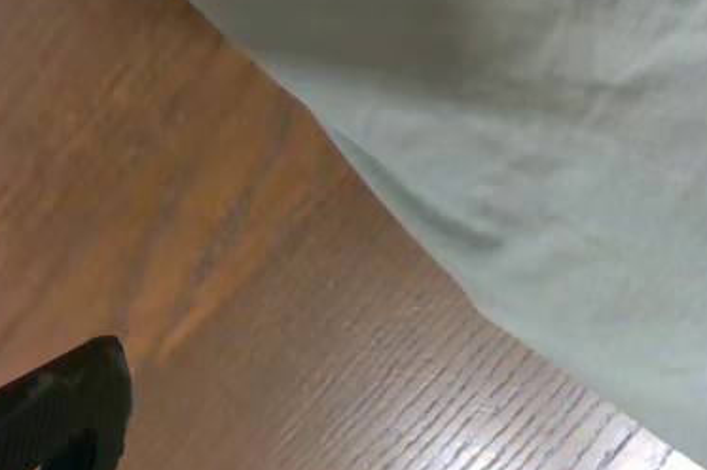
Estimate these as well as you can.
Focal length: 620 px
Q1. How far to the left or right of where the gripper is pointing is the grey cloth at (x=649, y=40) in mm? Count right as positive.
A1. +66

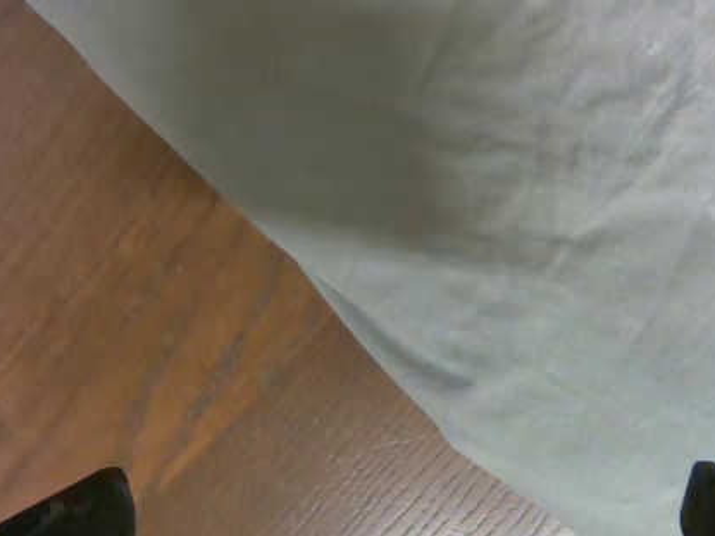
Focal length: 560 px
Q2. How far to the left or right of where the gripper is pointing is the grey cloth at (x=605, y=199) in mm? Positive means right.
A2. +66

